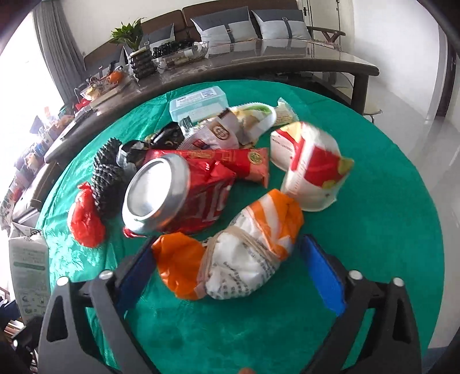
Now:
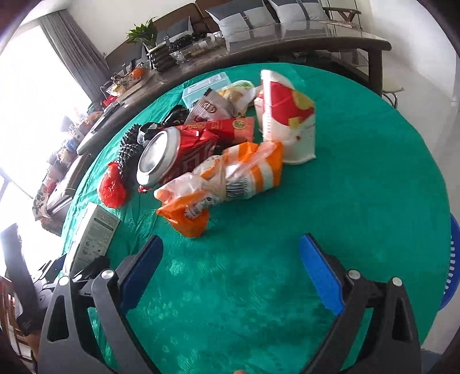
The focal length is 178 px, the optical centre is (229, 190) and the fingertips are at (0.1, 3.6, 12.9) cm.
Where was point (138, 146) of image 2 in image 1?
[117, 168]
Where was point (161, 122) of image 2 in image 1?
[148, 141]
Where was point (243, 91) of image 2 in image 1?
[260, 116]
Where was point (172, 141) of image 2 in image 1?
[179, 178]
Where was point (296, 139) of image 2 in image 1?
[325, 196]
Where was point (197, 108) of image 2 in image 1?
[200, 130]
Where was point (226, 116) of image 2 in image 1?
[236, 145]
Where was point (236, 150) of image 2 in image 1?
[271, 203]
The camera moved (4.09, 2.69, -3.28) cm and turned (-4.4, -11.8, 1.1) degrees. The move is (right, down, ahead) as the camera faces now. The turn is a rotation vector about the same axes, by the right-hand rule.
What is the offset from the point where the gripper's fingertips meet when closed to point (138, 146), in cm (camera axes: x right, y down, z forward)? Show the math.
In image 1: (117, 168)
Lens distortion: large, but it mostly cancels out here
With the camera's turn undone = (117, 168) rotated by (4.4, 11.8, -1.1) degrees = (161, 158)
Parallax in x = 161 - 138 = 23 px
Pixels from centre = 161 - 229 = -68 px
Depth = (focal length × move right - pixels from centre × move ahead) / parallax = (178 × 4.09 - (-68) × (-3.28)) / 23 = (728.02 - 223.04) / 23 = 504.98 / 23 = 22.0 cm
Right of the camera ≈ -12.8 cm
Down from the camera ≈ -6.2 cm
From the fingertips = (right, down, depth) - fingertips = (-12.8, -6.2, 22.0) - (0.1, 3.6, 12.9) = (-12.9, -9.8, 9.1) cm
Is that point where the fingertips would close? no
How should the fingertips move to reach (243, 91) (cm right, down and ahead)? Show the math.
In image 1: (260, 116)
Lens distortion: large, but it mostly cancels out here
With the camera's turn undone = (260, 116) rotated by (4.4, 11.8, -1.1) degrees = (300, 93)
Parallax in x = 300 - 243 = 57 px
Pixels from centre = 300 - 229 = 71 px
Depth = (focal length × move right - pixels from centre × move ahead) / parallax = (178 × 4.09 - 71 × (-3.28)) / 57 = (728.02 - (-232.88)) / 57 = 960.9 / 57 = 16.9 cm
Right of the camera ≈ 1.5 cm
Down from the camera ≈ -10.7 cm
From the fingertips = (right, down, depth) - fingertips = (1.5, -10.7, 16.9) - (0.1, 3.6, 12.9) = (1.4, -14.3, 4.0) cm
Is that point where the fingertips would close? no
